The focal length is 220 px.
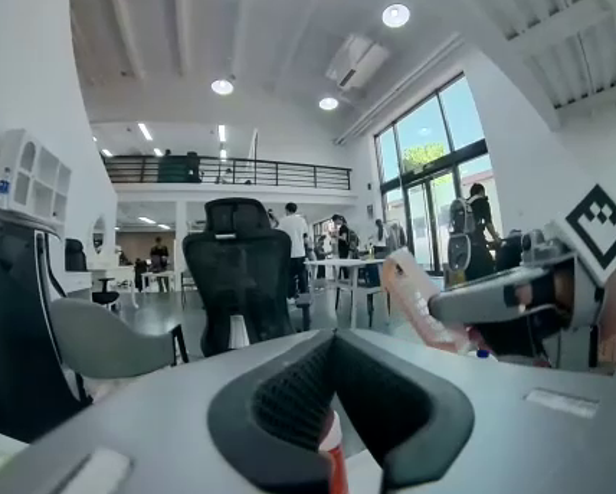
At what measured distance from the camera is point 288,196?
6.05 meters

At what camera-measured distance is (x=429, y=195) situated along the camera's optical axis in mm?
4468

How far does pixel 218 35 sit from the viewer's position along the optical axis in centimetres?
353.8

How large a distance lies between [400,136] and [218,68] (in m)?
5.33

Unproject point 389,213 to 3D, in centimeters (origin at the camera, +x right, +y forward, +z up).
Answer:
(230.2, 582.3, 92.2)

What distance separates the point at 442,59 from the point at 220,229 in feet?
17.80

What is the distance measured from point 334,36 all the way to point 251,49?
6.755 feet

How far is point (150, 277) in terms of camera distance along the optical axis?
17.905ft

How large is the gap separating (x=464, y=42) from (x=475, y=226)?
3763 mm

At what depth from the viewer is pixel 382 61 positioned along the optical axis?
12.211ft

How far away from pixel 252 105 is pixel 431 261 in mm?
6630

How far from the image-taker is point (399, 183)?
208.28 inches

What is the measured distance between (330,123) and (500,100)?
5.36 meters

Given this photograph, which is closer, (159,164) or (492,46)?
(492,46)

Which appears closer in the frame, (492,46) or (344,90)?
(492,46)

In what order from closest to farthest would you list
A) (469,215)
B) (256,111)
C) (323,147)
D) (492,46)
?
(492,46), (469,215), (256,111), (323,147)

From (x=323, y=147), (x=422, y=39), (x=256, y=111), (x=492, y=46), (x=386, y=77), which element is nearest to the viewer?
(x=492, y=46)

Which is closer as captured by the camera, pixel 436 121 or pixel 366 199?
pixel 436 121

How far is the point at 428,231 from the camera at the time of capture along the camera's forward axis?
183.40 inches

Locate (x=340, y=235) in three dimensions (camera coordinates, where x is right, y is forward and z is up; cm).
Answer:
(66.5, 444.3, 23.4)

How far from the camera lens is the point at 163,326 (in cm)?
264.7

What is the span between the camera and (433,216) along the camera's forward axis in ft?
14.55

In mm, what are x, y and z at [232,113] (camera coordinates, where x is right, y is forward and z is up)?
(-2319, 5580, 3855)
